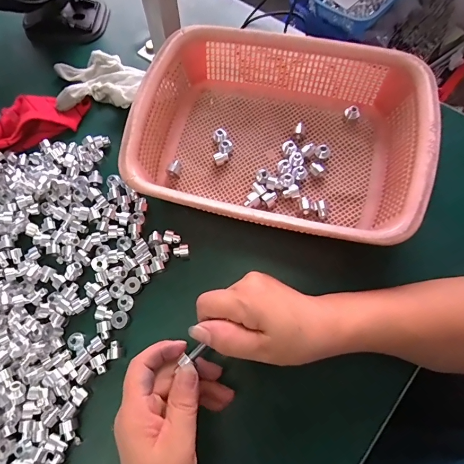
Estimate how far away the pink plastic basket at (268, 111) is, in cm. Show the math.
Opposite edges: (131, 104), (439, 157)
Physical size ~ 34.2 cm
Size in pixels = sqrt((439 - 131)**2 + (157 - 104)**2) = 313 px
Focal length ~ 350 px
Distance = focal length * physical size / size in pixels = 350 * 34.2 / 313 = 38.2 cm
